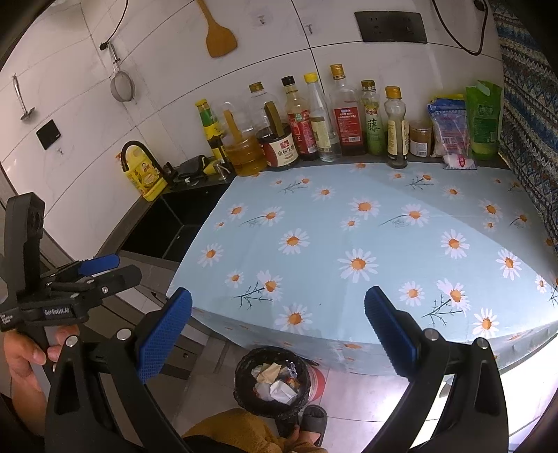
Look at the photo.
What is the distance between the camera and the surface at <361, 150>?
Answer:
51.7cm
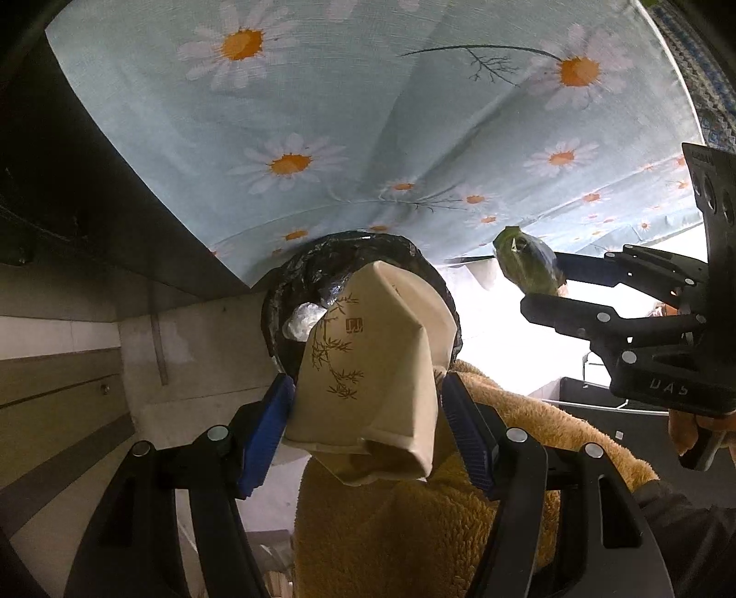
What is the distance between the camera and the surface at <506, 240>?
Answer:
14.1cm
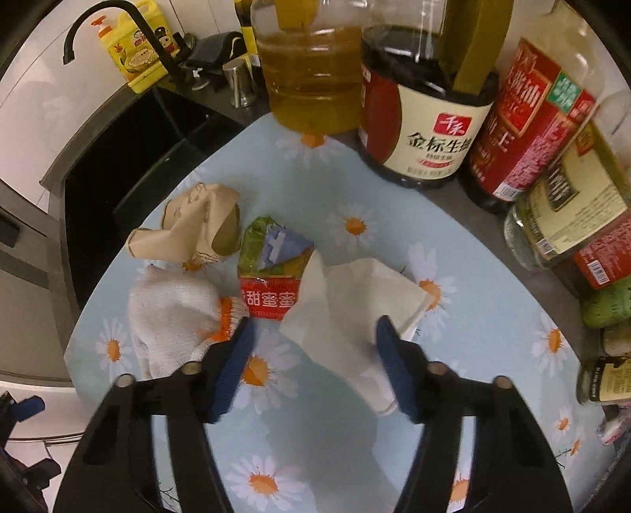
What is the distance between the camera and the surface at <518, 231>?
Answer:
14.1cm
